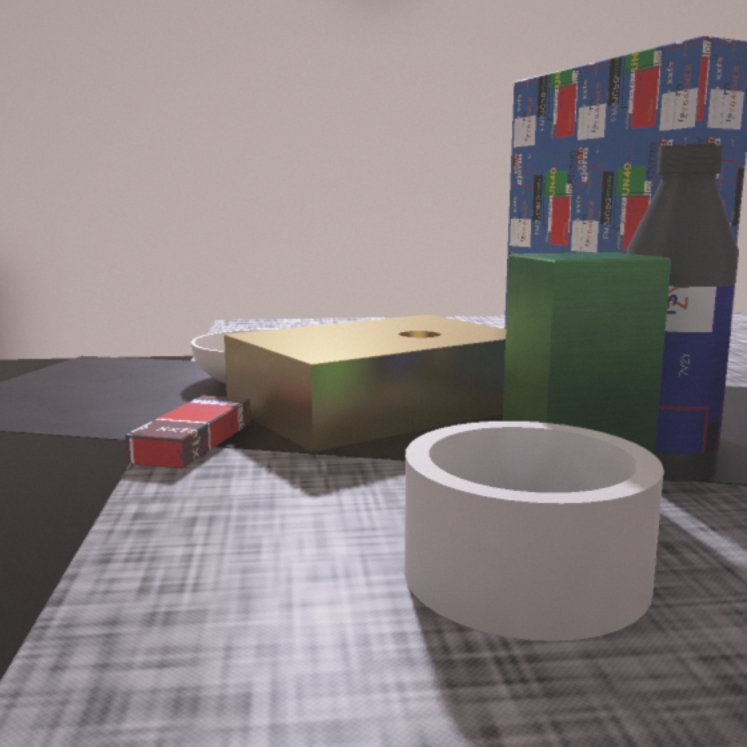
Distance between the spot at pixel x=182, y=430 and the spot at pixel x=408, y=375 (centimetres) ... 13.9 cm
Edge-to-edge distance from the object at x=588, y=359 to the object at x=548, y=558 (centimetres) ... 1.0 cm
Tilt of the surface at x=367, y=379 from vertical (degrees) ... 0 degrees
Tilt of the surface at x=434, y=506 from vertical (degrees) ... 0 degrees
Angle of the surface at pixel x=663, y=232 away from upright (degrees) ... 23 degrees
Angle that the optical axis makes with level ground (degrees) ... 12 degrees
